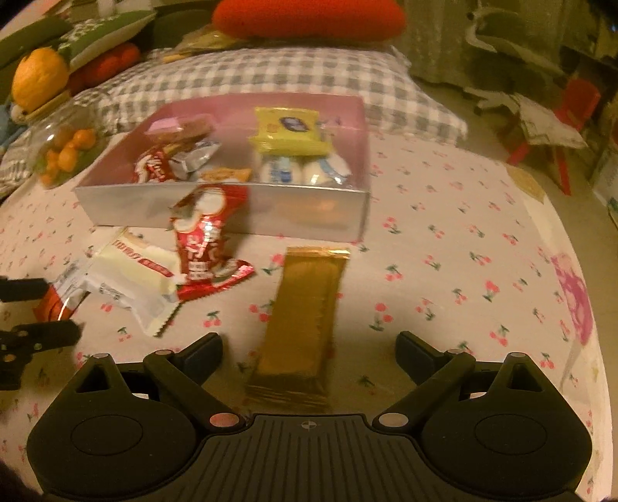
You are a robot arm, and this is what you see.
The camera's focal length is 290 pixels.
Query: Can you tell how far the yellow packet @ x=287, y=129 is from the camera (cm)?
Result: 22.0 cm.
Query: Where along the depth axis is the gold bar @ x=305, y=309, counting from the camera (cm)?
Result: 16.8 cm.
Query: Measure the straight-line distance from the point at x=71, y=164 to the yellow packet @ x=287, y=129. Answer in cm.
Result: 33.7 cm.
